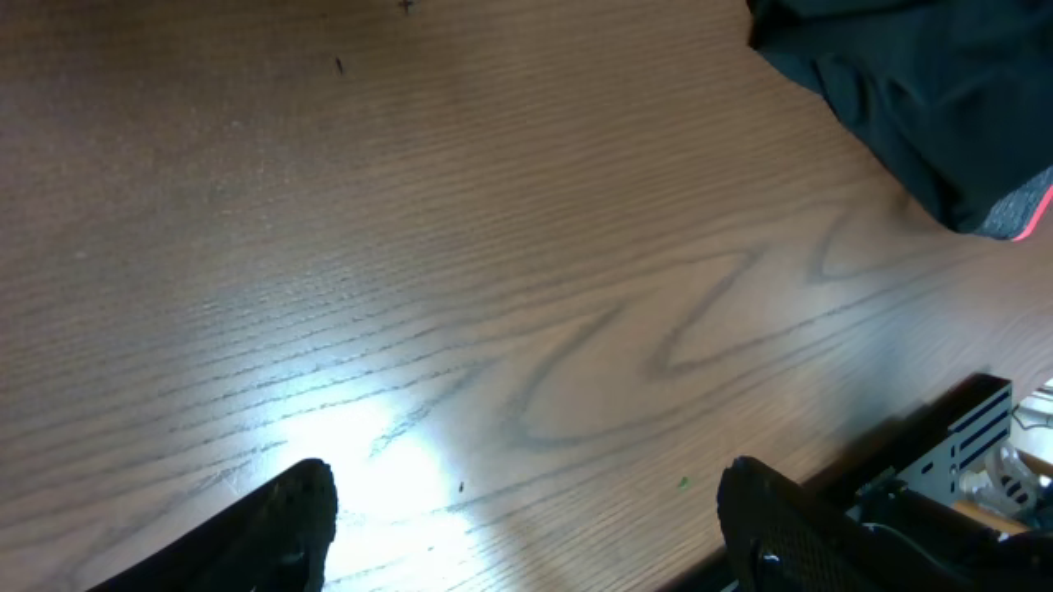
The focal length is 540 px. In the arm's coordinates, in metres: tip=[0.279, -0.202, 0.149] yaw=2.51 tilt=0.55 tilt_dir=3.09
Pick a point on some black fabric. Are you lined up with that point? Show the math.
Black fabric: at (927, 71)
Going straight down, the gripper lands at: (363, 318)
Gap right in the picture ≈ 0.327 m
Gap up in the picture ≈ 0.134 m
Picture right, in the arm's axes = (cos(yaw), sin(yaw)) = (cos(2.51), sin(2.51)) = (-0.807, 0.590)
Picture up, in the arm's axes = (-sin(yaw), cos(yaw)) = (-0.590, -0.807)
Move = gap right * picture right + gap up * picture up = 0.327 * (-0.807, 0.590) + 0.134 * (-0.590, -0.807) = (-0.343, 0.085) m
New position = tip + move = (0.279, -0.202) + (-0.343, 0.085) = (-0.064, -0.117) m
Length of the move = sqrt((-0.343)^2 + 0.085^2) = 0.353 m
Lined up (within 0.02 m)? 0.353 >= 0.02, so no
